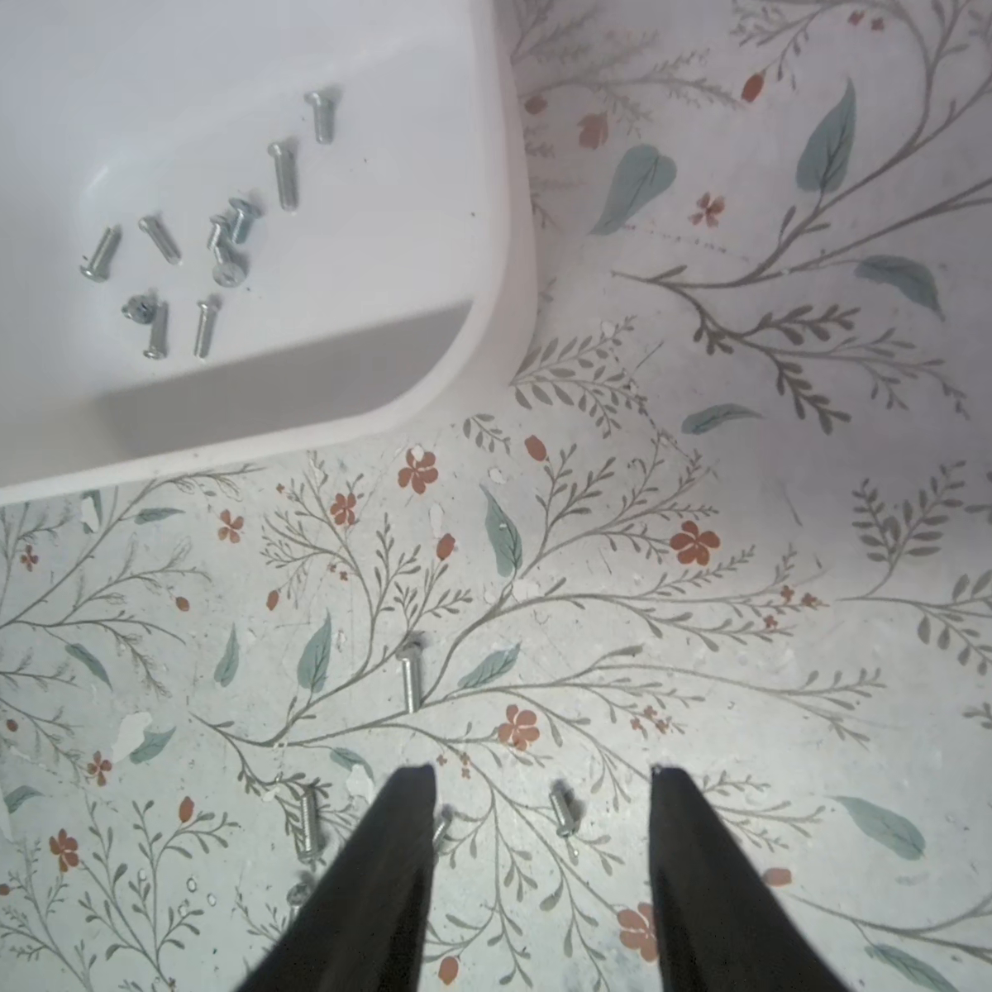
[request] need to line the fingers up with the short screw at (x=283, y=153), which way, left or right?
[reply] left
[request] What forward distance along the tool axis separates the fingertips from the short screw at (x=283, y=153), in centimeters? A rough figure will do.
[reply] 19 cm
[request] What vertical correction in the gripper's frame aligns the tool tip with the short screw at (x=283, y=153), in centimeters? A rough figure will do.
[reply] 10 cm up
